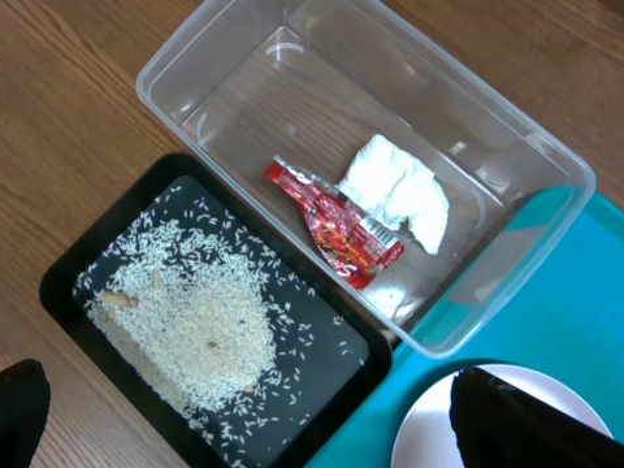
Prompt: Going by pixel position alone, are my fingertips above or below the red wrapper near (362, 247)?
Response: below

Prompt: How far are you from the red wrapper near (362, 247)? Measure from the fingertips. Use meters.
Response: 0.284 m

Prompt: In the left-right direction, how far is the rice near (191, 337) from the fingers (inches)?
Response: 2.2 in left

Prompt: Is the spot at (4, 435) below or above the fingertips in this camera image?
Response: below

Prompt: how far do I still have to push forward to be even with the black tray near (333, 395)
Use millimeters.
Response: 208 mm

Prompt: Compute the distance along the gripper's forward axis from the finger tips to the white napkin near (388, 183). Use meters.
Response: 0.283 m

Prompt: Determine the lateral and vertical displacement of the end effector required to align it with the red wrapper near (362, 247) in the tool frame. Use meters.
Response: 0.094 m right, 0.096 m down

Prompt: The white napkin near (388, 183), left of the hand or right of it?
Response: right

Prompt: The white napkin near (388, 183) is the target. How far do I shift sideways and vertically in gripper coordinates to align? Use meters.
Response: 0.119 m right, 0.050 m down

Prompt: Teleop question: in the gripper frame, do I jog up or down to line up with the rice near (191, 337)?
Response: down

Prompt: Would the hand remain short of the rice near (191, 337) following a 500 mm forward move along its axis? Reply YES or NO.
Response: NO

